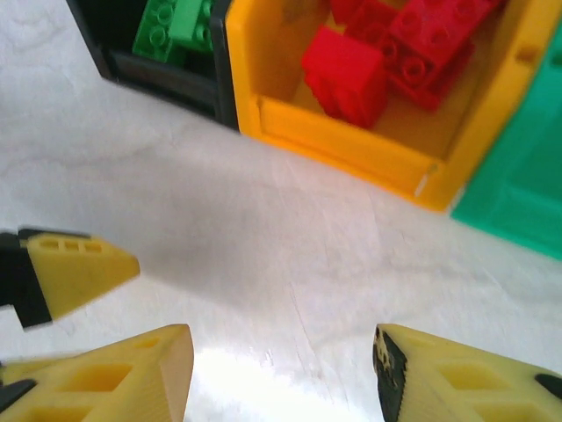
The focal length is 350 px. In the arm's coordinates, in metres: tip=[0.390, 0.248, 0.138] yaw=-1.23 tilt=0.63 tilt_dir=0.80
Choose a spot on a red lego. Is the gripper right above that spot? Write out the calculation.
Red lego: pixel (344, 68)
Spot straight below the gripper: (345, 288)
Gap right in the image ≈ 0.013 m
Gap up in the image ≈ 0.102 m
Image right, in the arm's axes = (cos(yaw), sin(yaw)) = (cos(-1.23), sin(-1.23)) = (0.334, -0.942)
Image up, in the arm's axes = (-sin(yaw), cos(yaw)) = (0.942, 0.334)
Move = gap right × image right + gap up × image up = 0.013 × (0.334, -0.942) + 0.102 × (0.942, 0.334) = (0.100, 0.022) m
Goal = tip + move = (0.390, 0.248) + (0.100, 0.022) = (0.490, 0.270) m
Length of the move = √(0.100² + 0.022²) = 0.102 m
Lined up (within 0.02 m)? 0.102 ≥ 0.02, so no
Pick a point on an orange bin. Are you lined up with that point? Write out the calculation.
Orange bin: pixel (268, 41)
Spot straight below the gripper: (345, 288)
Gap right in the image ≈ -0.026 m
Gap up in the image ≈ 0.128 m
Image right, in the arm's axes = (cos(yaw), sin(yaw)) = (cos(-1.23), sin(-1.23)) = (0.334, -0.942)
Image up, in the arm's axes = (-sin(yaw), cos(yaw)) = (0.942, 0.334)
Move = gap right × image right + gap up × image up = -0.026 × (0.334, -0.942) + 0.128 × (0.942, 0.334) = (0.112, 0.067) m
Goal = tip + move = (0.390, 0.248) + (0.112, 0.067) = (0.502, 0.315) m
Length of the move = √(0.112² + 0.067²) = 0.131 m
Lined up (within 0.02 m)? 0.131 ≥ 0.02, so no
